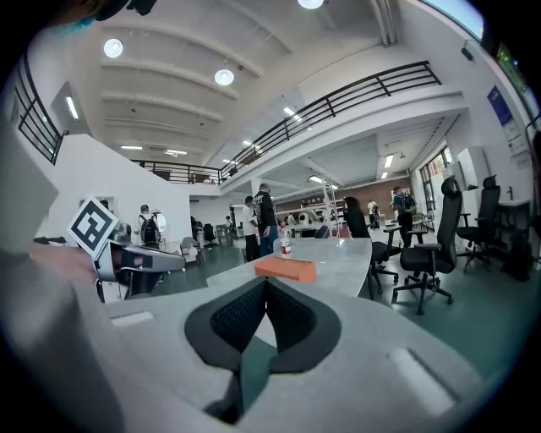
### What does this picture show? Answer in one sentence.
A fisheye view from a gripper with dark fingers, facing a table with an orange block-like object on it in a large, busy indoor workspace.

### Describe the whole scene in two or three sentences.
The view is a wide, round-edged image of a large white-walled room with a high ceiling, round lamps and an upper level with black railings. In front, a gripper with two dark fingers points toward a pale table holding an orange object and a clear bottle. Several people stand or sit farther back, and black office chairs are on the right.

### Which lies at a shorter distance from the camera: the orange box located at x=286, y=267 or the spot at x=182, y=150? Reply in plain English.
Between the orange box located at x=286, y=267 and the spot at x=182, y=150, the one more in the foreground is the orange box located at x=286, y=267.

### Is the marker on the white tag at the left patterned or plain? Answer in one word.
Patterned

